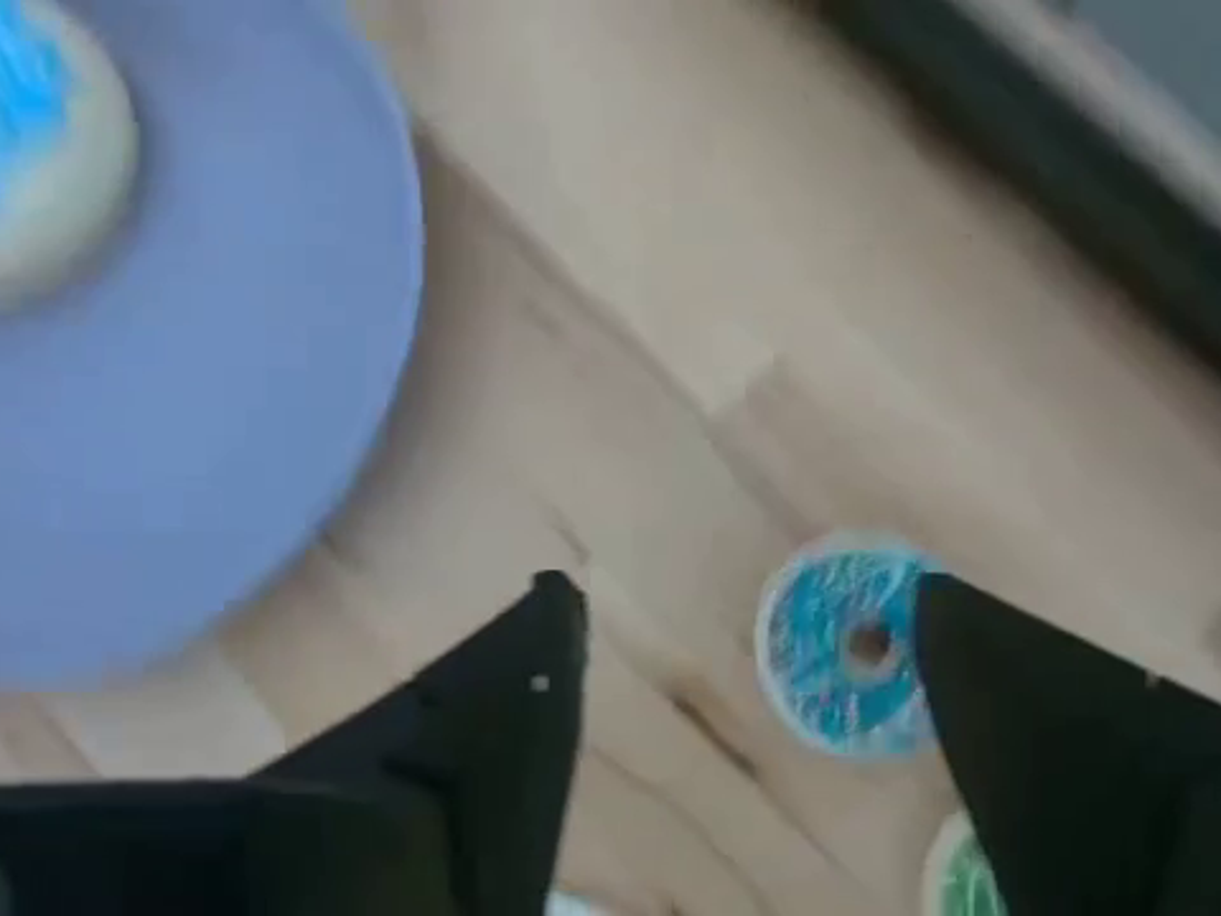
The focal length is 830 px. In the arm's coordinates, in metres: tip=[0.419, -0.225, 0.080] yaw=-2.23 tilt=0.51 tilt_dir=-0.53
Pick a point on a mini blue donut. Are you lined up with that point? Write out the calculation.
Mini blue donut: at (845, 650)
Spot straight below the gripper: (738, 598)
Gap right in the image ~ 0.022 m
Gap up in the image ~ -0.011 m
Image right, in the arm's axes = (cos(yaw), sin(yaw)) = (cos(-2.23), sin(-2.23)) = (-0.612, -0.790)
Image up, in the arm's axes = (-sin(yaw), cos(yaw)) = (0.790, -0.612)
Move = gap right * image right + gap up * image up = 0.022 * (-0.612, -0.790) + (-0.011) * (0.790, -0.612) = (-0.022, -0.011) m
Target = tip + move = (0.419, -0.225) + (-0.022, -0.011) = (0.397, -0.236) m
Distance to move = sqrt((-0.022)**2 + (-0.011)**2) = 0.025 m
Lined up (within 0.02 m)? 0.025 >= 0.02, so no
